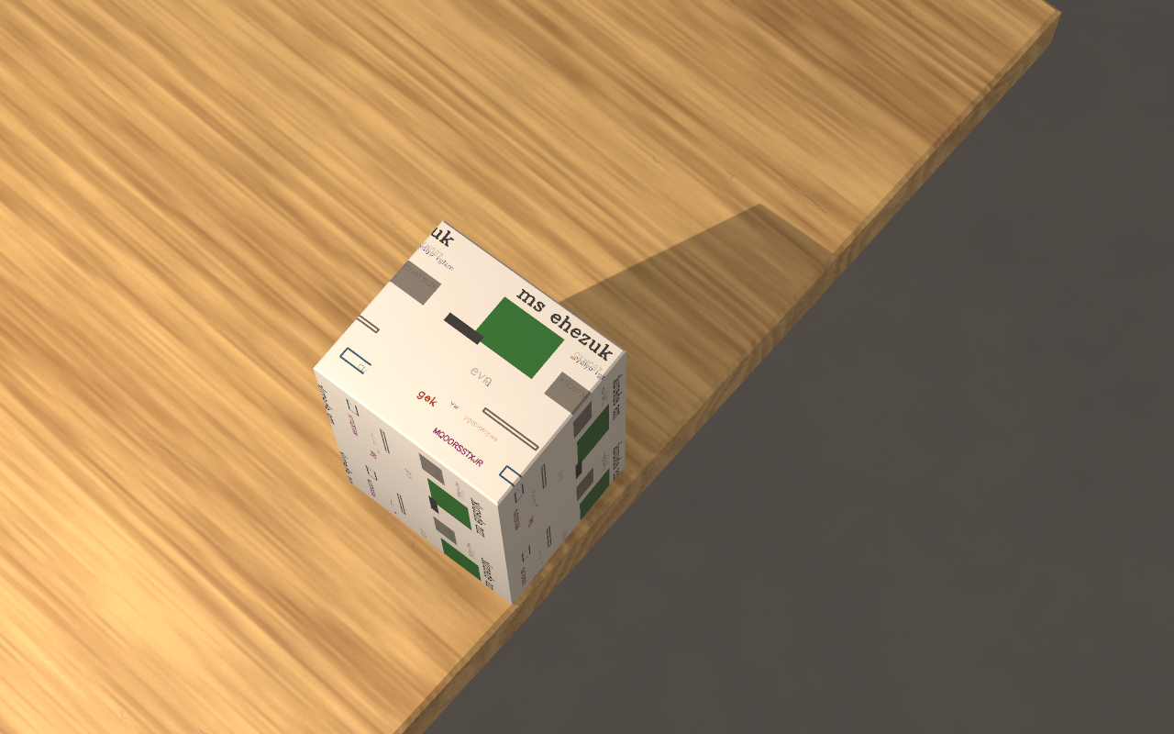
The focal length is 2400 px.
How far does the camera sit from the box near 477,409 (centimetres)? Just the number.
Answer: 77.3
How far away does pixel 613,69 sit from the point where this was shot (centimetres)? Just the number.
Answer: 94.8
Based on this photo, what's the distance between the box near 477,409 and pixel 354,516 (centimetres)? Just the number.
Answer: 12.7
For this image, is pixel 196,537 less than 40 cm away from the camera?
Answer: nope
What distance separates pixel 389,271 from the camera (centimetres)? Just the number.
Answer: 91.8
